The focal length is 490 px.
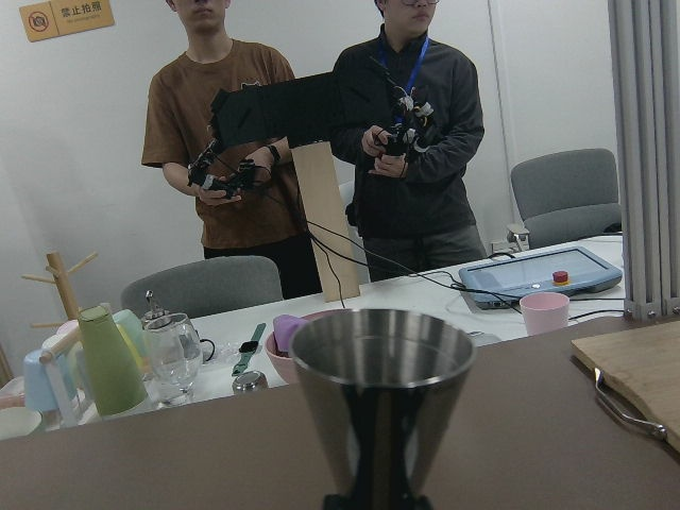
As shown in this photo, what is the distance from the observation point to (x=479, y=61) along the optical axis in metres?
2.40

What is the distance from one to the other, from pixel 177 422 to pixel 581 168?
6.695 feet

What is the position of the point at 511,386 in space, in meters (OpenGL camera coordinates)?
(0.190, -0.143, -0.551)

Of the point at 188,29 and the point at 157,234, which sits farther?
the point at 157,234

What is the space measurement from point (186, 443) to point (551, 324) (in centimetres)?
56.2

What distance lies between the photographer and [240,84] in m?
1.62

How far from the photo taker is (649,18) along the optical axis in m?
0.54

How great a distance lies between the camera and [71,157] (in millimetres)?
2372

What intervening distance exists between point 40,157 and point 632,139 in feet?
8.33

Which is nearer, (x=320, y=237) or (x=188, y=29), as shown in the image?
(x=320, y=237)

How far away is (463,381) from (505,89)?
8.470ft

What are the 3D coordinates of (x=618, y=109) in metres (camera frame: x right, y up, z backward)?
(0.326, 0.173, -0.578)

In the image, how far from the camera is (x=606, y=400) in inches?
18.96

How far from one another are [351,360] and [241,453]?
0.44m

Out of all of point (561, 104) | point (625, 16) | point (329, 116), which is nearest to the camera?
point (625, 16)

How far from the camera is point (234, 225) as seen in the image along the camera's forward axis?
1600 millimetres

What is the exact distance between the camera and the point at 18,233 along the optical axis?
242.4cm

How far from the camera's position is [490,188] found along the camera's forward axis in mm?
2552

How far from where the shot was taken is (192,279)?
138.2 cm

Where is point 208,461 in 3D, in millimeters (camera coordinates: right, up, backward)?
(-140, -217, -526)

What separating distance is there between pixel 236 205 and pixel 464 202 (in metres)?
0.74

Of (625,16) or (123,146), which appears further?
(123,146)

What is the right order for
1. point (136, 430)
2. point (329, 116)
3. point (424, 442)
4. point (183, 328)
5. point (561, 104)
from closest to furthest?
point (424, 442) < point (136, 430) < point (183, 328) < point (329, 116) < point (561, 104)
